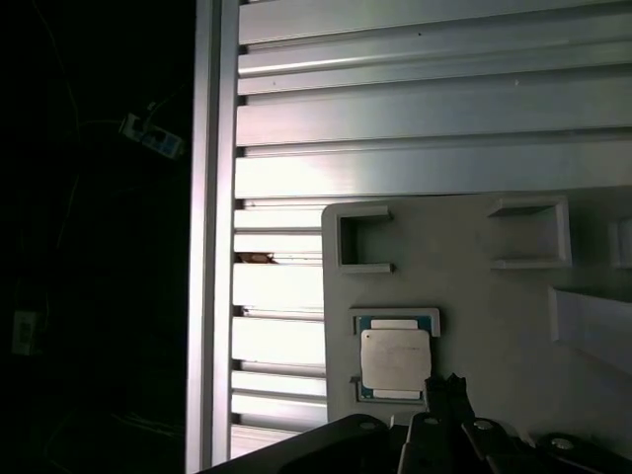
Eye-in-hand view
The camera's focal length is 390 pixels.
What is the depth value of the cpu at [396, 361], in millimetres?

236

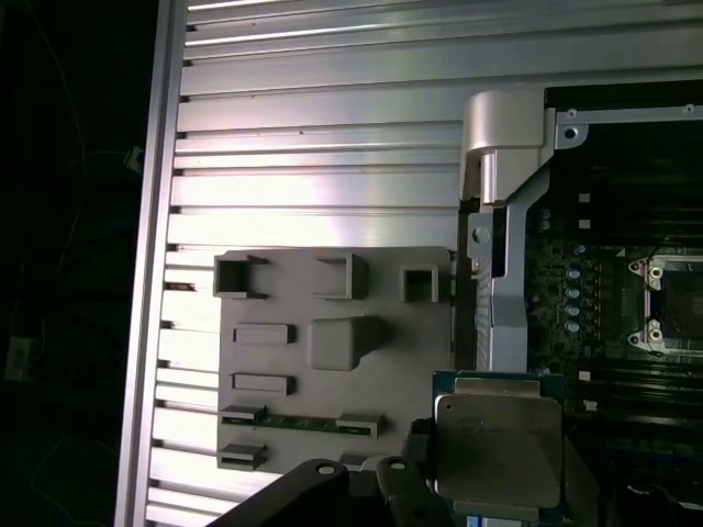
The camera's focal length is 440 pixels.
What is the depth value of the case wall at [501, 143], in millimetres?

212

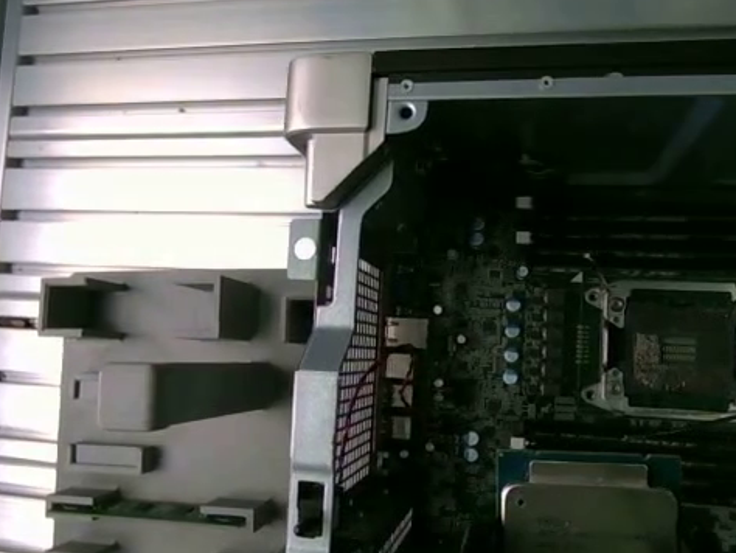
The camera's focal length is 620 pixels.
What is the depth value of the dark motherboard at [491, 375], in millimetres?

328

